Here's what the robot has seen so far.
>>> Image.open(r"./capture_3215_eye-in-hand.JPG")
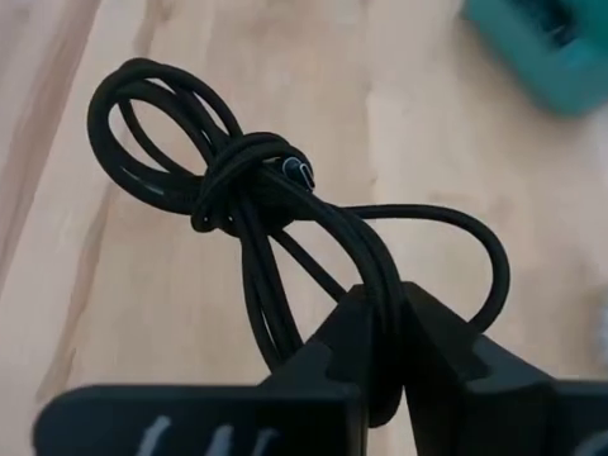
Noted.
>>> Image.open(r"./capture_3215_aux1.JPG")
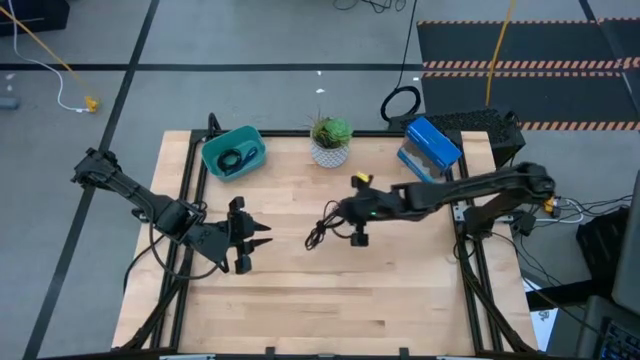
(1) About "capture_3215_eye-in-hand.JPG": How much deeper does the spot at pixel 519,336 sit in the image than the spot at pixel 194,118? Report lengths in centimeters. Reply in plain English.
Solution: Behind the spot at pixel 194,118, at a greater camera distance, sits the spot at pixel 519,336, by 15.3 centimeters.
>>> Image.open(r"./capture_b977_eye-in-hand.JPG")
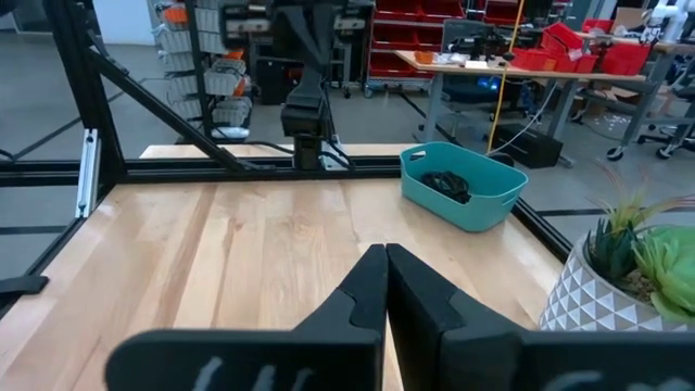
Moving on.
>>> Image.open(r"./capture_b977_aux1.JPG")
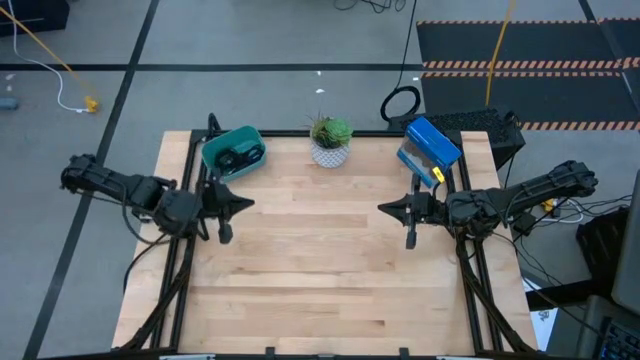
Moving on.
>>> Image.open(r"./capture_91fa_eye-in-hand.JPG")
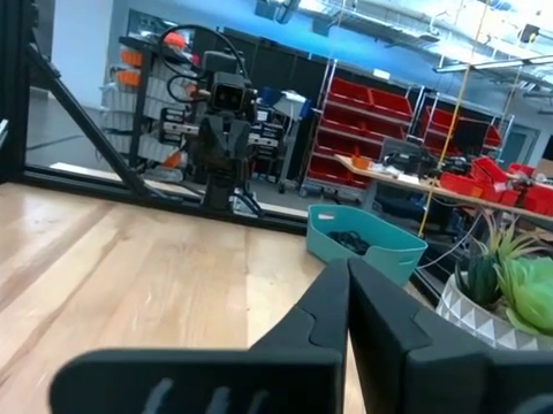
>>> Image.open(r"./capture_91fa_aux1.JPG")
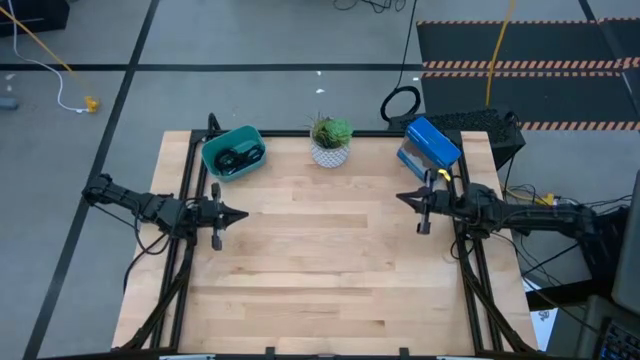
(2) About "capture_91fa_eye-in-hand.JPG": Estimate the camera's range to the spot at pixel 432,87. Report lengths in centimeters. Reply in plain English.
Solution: Measured from the camera, the spot at pixel 432,87 is 471.7 centimeters away.
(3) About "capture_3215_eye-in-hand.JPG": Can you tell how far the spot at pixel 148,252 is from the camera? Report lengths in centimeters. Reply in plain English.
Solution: Measured from the camera, the spot at pixel 148,252 is 26.6 centimeters away.
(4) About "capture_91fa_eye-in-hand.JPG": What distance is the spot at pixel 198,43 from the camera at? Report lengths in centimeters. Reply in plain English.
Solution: The camera is separated from the spot at pixel 198,43 by 357.2 centimeters.
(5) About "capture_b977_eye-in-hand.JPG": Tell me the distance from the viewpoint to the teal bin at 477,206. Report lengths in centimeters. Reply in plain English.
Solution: The camera's distance to the teal bin at 477,206 comes out to 53.6 centimeters.
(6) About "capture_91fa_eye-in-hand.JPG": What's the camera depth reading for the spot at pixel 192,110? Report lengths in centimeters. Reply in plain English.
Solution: Relative to the camera, the spot at pixel 192,110 sits at a depth of 58.9 centimeters.
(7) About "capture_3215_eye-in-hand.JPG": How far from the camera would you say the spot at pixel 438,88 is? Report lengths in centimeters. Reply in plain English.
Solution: The spot at pixel 438,88 has a depth from the camera of 37.0 centimeters.
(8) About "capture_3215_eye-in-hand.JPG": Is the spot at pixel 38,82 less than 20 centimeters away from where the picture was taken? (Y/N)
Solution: N
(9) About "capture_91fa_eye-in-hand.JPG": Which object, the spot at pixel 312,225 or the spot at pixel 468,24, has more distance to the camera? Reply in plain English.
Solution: Of the spot at pixel 312,225 and the spot at pixel 468,24, the more remote from the camera is the spot at pixel 468,24.
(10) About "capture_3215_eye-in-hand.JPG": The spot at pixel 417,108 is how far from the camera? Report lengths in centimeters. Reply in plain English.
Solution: The estimated depth of the spot at pixel 417,108 from the camera is 35.5 centimeters.
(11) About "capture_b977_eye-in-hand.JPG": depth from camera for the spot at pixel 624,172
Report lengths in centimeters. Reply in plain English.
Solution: The image puts the spot at pixel 624,172 at a depth of 285.6 centimeters.
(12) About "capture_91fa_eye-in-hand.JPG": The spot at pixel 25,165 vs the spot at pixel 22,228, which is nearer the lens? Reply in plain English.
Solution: Of the spot at pixel 25,165 and the spot at pixel 22,228, the one in front from the camera's view is the spot at pixel 22,228.
